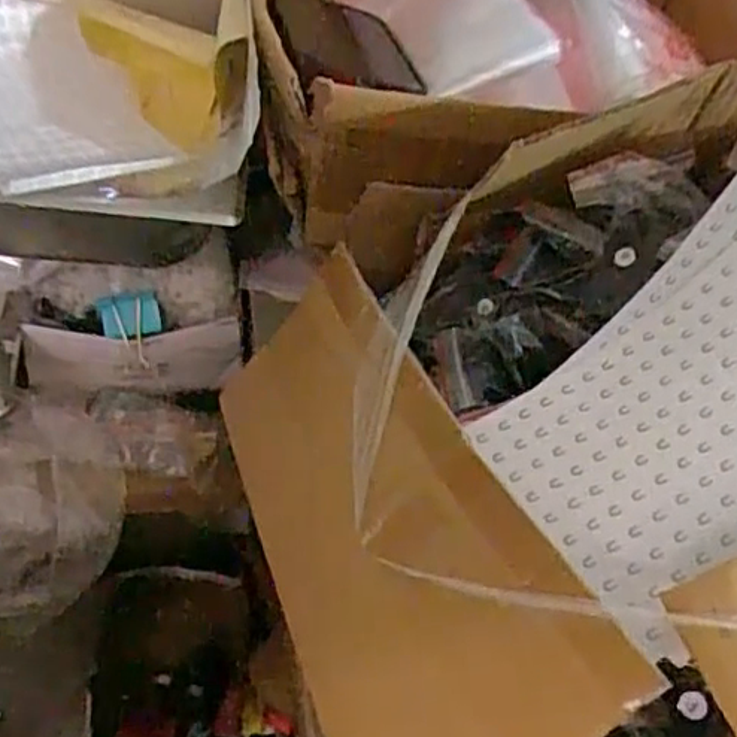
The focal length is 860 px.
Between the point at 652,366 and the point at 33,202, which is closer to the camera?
the point at 652,366

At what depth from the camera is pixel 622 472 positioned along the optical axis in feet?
1.188

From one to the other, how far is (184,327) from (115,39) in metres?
0.232

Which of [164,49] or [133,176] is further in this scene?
[164,49]

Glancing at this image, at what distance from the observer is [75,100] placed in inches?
22.68

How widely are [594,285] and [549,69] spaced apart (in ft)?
0.545

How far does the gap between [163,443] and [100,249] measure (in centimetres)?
13.7

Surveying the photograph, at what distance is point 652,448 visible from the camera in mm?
368

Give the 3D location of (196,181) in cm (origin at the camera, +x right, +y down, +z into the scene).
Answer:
(-10.5, -11.4, 52.8)

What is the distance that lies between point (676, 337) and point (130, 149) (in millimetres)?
344

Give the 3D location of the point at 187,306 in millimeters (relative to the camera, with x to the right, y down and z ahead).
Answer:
(-127, -43, 607)

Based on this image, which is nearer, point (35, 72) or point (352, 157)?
point (352, 157)

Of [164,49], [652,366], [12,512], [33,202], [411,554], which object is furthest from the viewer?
[164,49]

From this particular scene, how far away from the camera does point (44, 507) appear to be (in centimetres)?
55.3

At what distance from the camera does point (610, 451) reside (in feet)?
1.216

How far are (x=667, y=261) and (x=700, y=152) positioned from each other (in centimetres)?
10.0

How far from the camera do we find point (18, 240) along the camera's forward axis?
0.528 metres

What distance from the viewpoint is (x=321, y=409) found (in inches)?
17.81

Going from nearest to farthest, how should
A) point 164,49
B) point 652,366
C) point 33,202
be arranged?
point 652,366, point 33,202, point 164,49

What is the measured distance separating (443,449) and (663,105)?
0.795 ft

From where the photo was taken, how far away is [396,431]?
15.43 inches

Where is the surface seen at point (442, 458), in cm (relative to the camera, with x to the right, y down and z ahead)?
(3.1, 3.8, 35.8)

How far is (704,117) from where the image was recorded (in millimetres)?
477
